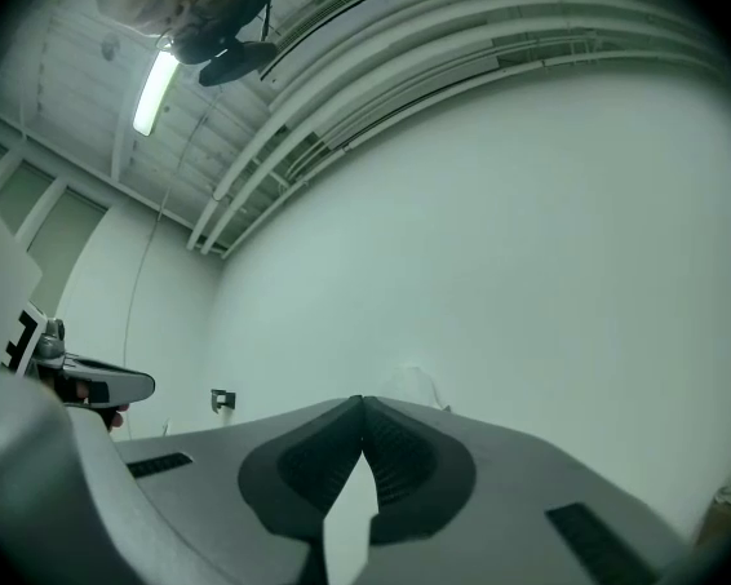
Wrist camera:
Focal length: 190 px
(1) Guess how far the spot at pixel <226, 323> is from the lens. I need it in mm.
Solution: Seen from the camera, the spot at pixel <226, 323> lies at a depth of 1575 millimeters.
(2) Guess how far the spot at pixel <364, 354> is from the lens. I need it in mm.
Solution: Seen from the camera, the spot at pixel <364, 354> lies at a depth of 639 millimeters.
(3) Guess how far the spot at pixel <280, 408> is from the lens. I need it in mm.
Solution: Seen from the camera, the spot at pixel <280, 408> lies at a depth of 785 millimeters.
